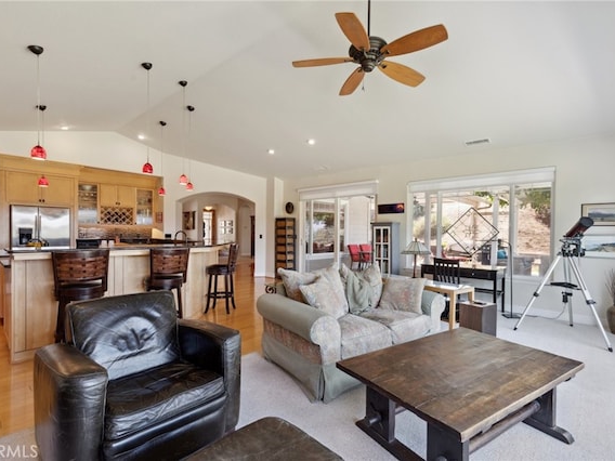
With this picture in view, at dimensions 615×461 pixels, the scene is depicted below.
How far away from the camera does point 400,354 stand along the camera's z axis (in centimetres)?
211

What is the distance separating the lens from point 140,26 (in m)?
2.87

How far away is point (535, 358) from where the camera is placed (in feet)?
6.66

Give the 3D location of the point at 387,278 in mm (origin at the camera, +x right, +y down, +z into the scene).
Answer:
(896, 540, 3556)

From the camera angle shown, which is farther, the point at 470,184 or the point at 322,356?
the point at 470,184

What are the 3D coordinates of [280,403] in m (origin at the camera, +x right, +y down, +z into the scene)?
(-0.20, 1.30, 2.42)

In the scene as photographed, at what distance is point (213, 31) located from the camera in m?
3.15

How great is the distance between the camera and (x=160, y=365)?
208 centimetres

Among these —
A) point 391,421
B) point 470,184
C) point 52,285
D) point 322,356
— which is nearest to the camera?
point 391,421

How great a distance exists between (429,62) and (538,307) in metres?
3.97

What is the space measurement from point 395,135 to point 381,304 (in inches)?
117

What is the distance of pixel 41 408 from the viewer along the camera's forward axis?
1614mm

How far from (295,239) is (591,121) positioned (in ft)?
20.5

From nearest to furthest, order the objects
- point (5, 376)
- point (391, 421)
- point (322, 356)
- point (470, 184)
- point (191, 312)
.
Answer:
point (391, 421) < point (322, 356) < point (5, 376) < point (191, 312) < point (470, 184)

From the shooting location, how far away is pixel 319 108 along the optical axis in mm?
4630

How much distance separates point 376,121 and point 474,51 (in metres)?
1.84

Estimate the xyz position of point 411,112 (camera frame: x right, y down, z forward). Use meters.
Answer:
(1.43, -1.62, 4.33)

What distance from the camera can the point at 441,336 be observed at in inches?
97.2

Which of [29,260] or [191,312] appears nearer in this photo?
[29,260]

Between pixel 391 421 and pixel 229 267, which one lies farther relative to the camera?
pixel 229 267

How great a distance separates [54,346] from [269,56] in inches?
132

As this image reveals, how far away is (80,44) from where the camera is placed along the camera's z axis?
3.02 m

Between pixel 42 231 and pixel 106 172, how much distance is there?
1.79m
